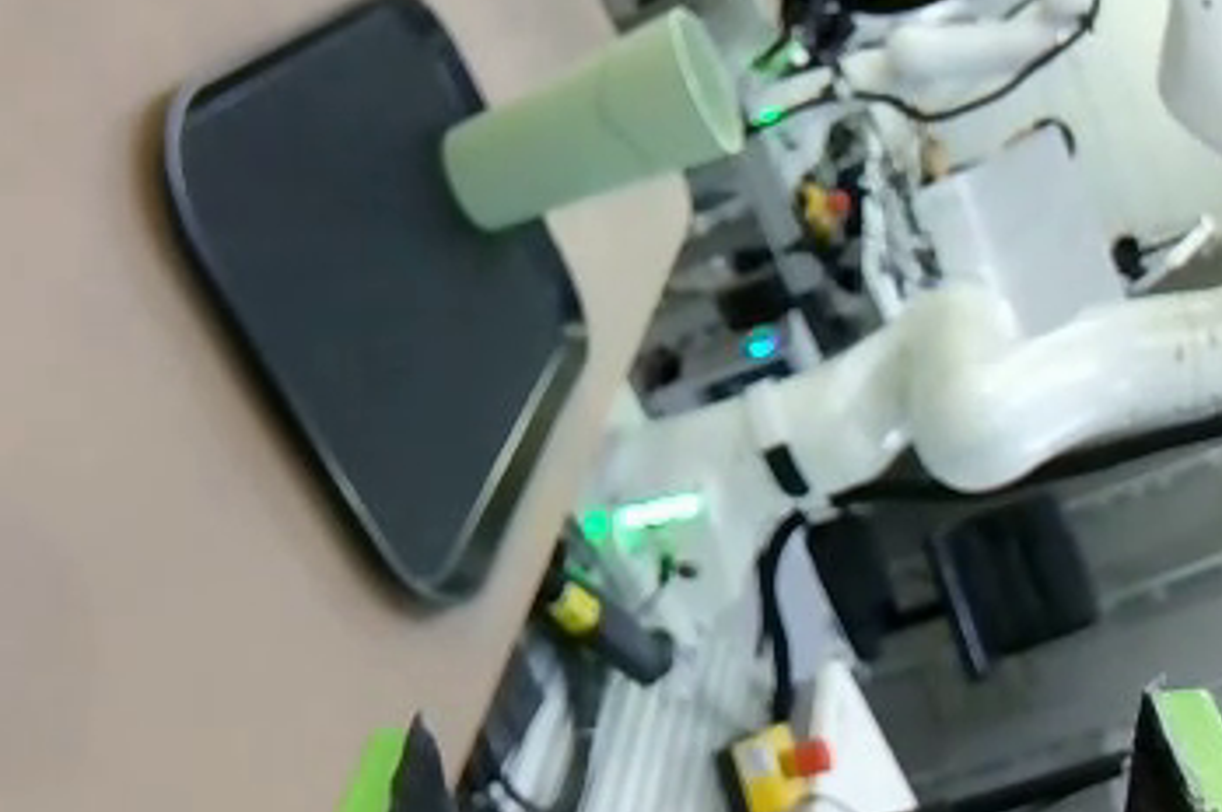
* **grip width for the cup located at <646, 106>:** 69mm.
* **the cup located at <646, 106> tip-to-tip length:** 172mm.
